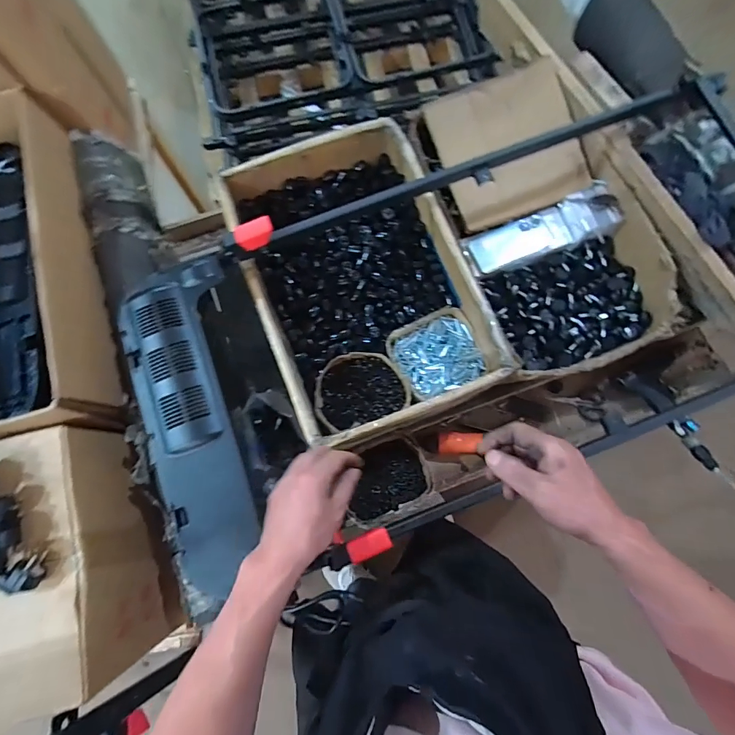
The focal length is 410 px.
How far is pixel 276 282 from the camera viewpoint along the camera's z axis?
767mm

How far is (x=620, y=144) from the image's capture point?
28.33 inches

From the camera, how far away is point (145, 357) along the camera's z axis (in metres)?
0.589

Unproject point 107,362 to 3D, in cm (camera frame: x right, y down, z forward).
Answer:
(-41.7, -0.9, 65.5)

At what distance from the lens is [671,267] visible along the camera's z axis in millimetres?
706

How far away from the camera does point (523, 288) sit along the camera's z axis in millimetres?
802

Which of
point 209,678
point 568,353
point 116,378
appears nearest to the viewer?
point 209,678

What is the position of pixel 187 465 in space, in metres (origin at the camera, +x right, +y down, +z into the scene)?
(-0.248, 0.135, 0.563)

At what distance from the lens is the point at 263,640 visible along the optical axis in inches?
15.65

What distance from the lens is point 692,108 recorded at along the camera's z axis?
74.0 cm

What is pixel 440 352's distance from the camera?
0.760 meters

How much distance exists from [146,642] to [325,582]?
0.765 meters

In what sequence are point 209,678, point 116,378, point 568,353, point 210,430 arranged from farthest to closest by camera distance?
point 568,353, point 116,378, point 210,430, point 209,678

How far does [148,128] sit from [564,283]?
3.505 ft

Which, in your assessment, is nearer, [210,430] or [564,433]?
[210,430]

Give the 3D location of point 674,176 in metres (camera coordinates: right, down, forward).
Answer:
(0.529, -0.328, 0.703)

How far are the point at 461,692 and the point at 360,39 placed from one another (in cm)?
207.7

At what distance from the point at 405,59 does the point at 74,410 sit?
1.904 meters

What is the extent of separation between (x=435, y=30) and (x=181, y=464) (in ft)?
6.462

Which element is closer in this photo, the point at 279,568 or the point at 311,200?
the point at 279,568

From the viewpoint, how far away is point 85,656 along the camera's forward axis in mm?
498

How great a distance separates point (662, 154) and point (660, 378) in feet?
1.388

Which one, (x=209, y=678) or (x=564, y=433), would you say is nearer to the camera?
(x=209, y=678)
